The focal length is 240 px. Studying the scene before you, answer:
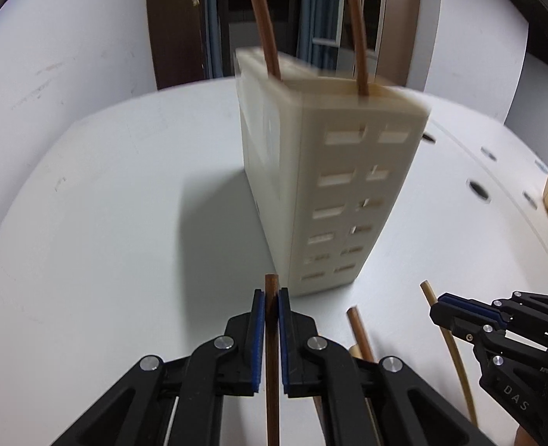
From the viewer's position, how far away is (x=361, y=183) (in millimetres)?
120

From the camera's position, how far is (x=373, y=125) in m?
0.10

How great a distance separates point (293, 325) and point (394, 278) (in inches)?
6.82

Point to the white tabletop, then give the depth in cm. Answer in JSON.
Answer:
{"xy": [103, 212], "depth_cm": 27.5}

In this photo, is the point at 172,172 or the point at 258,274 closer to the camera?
the point at 258,274

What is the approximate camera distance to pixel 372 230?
0.16 metres

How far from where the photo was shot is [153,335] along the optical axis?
6.79 inches

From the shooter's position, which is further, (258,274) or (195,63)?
(195,63)

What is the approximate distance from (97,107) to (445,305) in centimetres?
137.2

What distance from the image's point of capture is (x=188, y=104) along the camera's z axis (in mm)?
527

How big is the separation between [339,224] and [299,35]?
3.20 metres

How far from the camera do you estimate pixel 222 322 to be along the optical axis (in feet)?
0.61

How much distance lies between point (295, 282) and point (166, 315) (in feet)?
0.39

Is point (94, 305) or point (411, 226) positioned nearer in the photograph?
point (94, 305)

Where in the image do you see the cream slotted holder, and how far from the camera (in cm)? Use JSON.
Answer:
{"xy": [328, 196], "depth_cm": 12.3}

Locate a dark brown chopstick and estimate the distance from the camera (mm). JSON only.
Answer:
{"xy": [272, 388], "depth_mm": 98}

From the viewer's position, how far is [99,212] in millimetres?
275

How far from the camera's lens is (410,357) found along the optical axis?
0.16 m

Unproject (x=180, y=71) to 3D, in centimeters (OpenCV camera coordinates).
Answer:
(-83.7, -138.3, 172.3)

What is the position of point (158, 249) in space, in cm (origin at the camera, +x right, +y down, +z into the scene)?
(-12.4, 2.7, 23.5)
